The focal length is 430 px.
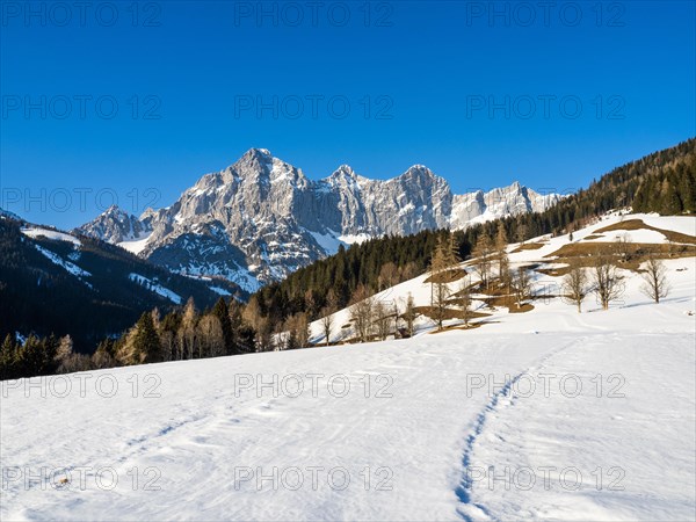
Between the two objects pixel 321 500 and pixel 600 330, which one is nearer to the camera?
pixel 321 500

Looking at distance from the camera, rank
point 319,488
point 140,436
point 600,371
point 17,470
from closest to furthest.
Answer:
point 319,488 → point 17,470 → point 140,436 → point 600,371

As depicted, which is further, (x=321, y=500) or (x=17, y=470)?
(x=17, y=470)

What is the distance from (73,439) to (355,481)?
24.3ft

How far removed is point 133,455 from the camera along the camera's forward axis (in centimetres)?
898

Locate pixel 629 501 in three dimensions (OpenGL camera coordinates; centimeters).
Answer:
(428, -366, -651)

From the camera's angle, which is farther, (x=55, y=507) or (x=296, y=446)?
(x=296, y=446)

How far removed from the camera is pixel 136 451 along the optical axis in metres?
9.20

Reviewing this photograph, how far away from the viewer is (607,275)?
243 feet

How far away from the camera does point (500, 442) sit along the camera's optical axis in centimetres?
947

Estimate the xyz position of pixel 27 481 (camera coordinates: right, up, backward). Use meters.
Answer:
(-5.73, -3.95, -7.64)

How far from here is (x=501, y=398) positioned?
13703mm

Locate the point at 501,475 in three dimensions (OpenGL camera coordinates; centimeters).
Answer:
(273, -380, -761)

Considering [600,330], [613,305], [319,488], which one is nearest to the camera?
[319,488]

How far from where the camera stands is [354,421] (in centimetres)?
1112

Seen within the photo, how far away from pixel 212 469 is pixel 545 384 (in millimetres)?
12722

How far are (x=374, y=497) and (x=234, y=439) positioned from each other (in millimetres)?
4411

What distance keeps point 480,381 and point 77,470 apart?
13.4 metres

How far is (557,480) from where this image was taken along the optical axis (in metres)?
7.43

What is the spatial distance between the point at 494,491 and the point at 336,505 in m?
2.56

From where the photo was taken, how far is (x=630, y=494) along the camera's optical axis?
6816 mm

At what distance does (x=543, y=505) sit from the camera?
6.40 meters

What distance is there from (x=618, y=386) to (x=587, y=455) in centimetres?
845
